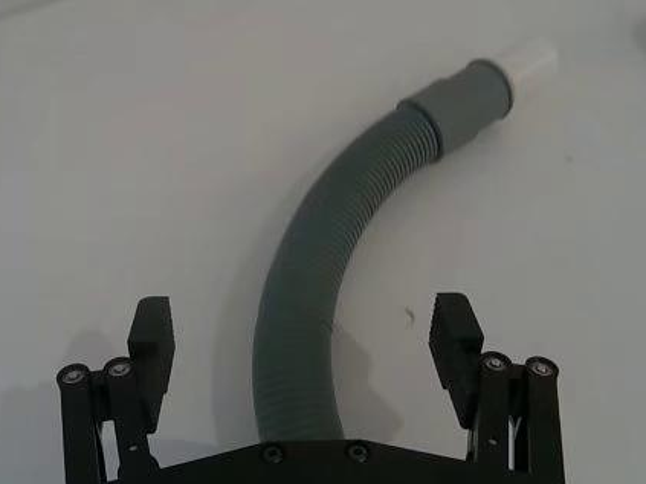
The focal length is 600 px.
depth of the corrugated pipe at (x=321, y=274) Answer: 174mm.
closer one? the spot at pixel (x=374, y=132) / the spot at pixel (x=338, y=87) Answer: The spot at pixel (x=374, y=132).
Camera distance of the spot at pixel (x=620, y=249)? Answer: 206mm.
For this image, determine the depth of the spot at pixel (x=112, y=151). Answer: 218mm.
So how far away from us is the spot at pixel (x=116, y=413) in this picture? Answer: 137mm.
How far from the camera would you say the spot at pixel (x=159, y=242) is? Answer: 201mm.
